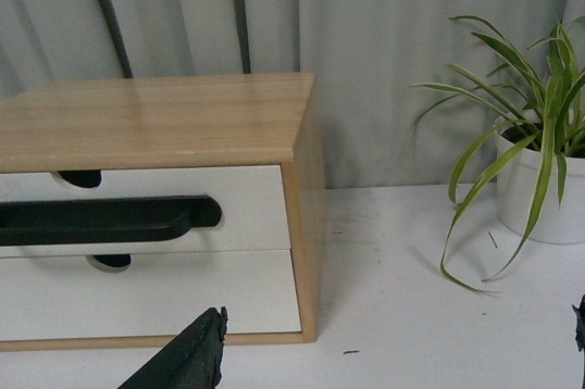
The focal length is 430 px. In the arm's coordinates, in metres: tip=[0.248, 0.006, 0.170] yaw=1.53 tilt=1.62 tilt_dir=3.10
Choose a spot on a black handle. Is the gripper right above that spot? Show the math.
Black handle: pixel (94, 221)
Spot straight below the gripper: below the image
Gap right in the image ~ -0.209 m
Gap up in the image ~ 0.214 m
Image right, in the arm's axes = (cos(yaw), sin(yaw)) = (cos(1.53), sin(1.53)) = (0.041, 0.999)
Image up, in the arm's axes = (-sin(yaw), cos(yaw)) = (-0.999, 0.041)
Move = gap right * image right + gap up * image up = -0.209 * (0.041, 0.999) + 0.214 * (-0.999, 0.041) = (-0.222, -0.200) m
Target = tip + move = (0.248, 0.006) + (-0.222, -0.200) = (0.026, -0.194) m
Distance to move = sqrt((-0.222)**2 + (-0.200)**2) = 0.299 m
Lined up (within 0.02 m)? 0.299 >= 0.02, so no
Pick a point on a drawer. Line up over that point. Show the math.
Drawer: pixel (70, 299)
Spot straight below the gripper: below the image
Gap right in the image ~ -0.274 m
Gap up in the image ~ 0.238 m
Image right, in the arm's axes = (cos(yaw), sin(yaw)) = (cos(1.53), sin(1.53)) = (0.041, 0.999)
Image up, in the arm's axes = (-sin(yaw), cos(yaw)) = (-0.999, 0.041)
Move = gap right * image right + gap up * image up = -0.274 * (0.041, 0.999) + 0.238 * (-0.999, 0.041) = (-0.249, -0.264) m
Target = tip + move = (0.248, 0.006) + (-0.249, -0.264) = (-0.001, -0.258) m
Distance to move = sqrt((-0.249)**2 + (-0.264)**2) = 0.363 m
Lined up before the move (within 0.02 m)? 0.363 >= 0.02, so no
